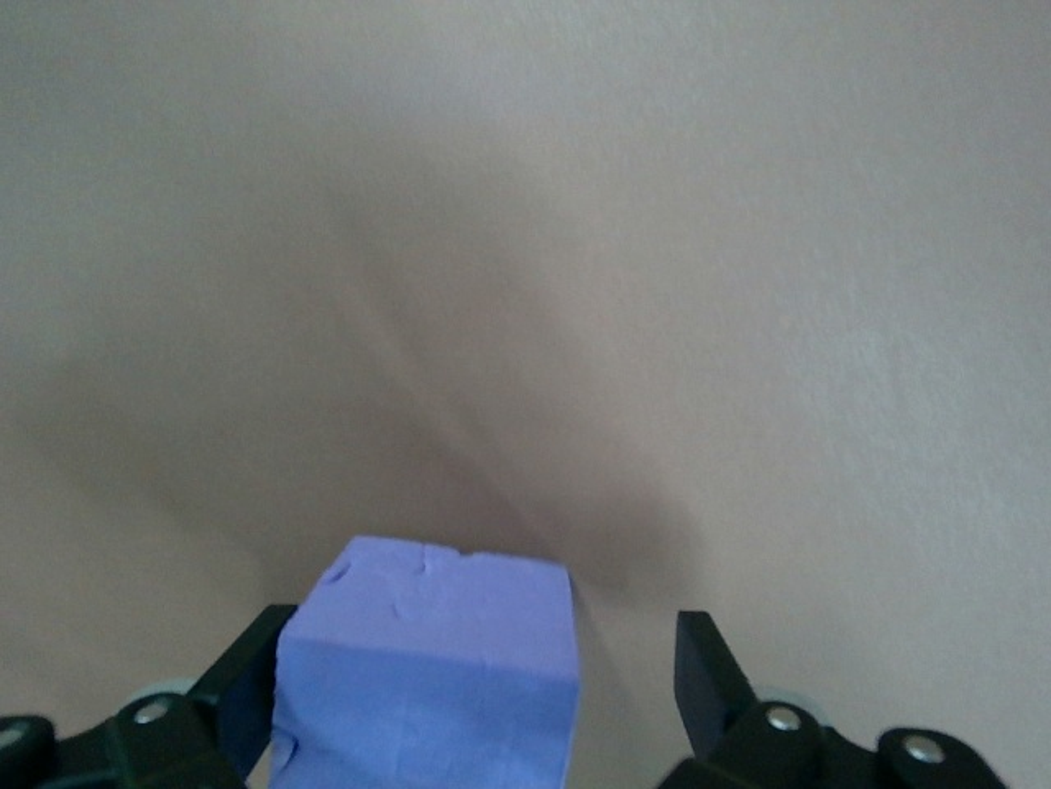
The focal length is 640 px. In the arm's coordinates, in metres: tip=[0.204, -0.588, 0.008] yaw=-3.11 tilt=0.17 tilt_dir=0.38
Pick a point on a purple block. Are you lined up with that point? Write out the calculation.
Purple block: at (429, 673)
Where the gripper would land: (490, 642)
Gap right in the picture ≈ -0.002 m
Gap up in the picture ≈ 0.016 m, after correcting for the viewing angle (in raw pixels, the point is below the landing spot)
Picture right, in the arm's axes = (cos(yaw), sin(yaw)) = (cos(-3.11), sin(-3.11)) = (-1.000, -0.032)
Picture up, in the arm's axes = (-sin(yaw), cos(yaw)) = (0.032, -1.000)
Move = gap right × picture right + gap up × picture up = -0.002 × (-1.000, -0.032) + 0.016 × (0.032, -1.000) = (0.003, -0.016) m
Goal = tip + move = (0.204, -0.588) + (0.003, -0.016) = (0.207, -0.604) m
Length of the move = √(0.003² + (-0.016)²) = 0.016 m
Lined up (within 0.02 m)? 0.016 < 0.02, so yes
